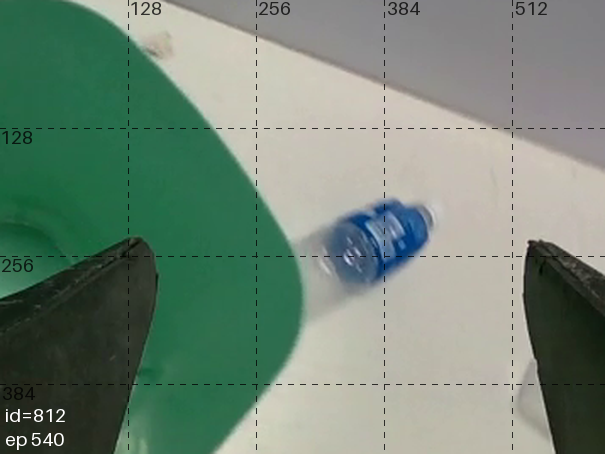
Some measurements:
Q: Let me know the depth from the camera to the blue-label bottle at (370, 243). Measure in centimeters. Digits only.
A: 56.1
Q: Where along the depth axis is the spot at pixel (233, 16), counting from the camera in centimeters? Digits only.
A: 62.7
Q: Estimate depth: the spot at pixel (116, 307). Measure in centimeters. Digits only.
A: 13.0
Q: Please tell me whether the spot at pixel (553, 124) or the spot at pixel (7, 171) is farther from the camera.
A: spot at pixel (553, 124)
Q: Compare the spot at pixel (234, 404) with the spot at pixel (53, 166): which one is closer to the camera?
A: spot at pixel (234, 404)
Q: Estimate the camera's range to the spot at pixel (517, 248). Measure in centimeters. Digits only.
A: 70.8
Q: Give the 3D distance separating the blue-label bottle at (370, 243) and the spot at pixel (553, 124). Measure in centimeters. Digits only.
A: 31.1
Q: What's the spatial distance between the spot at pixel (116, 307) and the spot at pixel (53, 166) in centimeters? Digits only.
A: 31.1
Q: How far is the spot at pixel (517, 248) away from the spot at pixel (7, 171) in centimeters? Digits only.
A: 50.5
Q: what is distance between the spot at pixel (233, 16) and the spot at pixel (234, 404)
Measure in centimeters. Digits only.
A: 41.8
